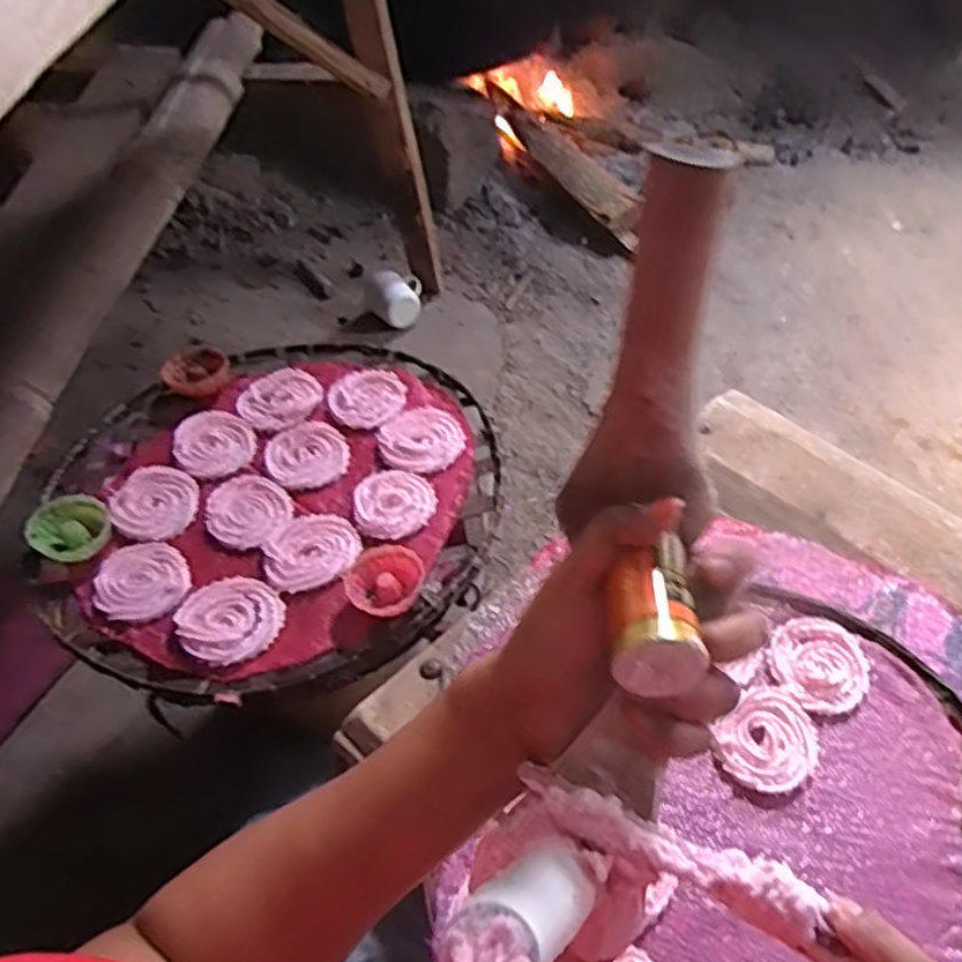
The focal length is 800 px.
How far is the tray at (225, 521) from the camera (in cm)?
70.9
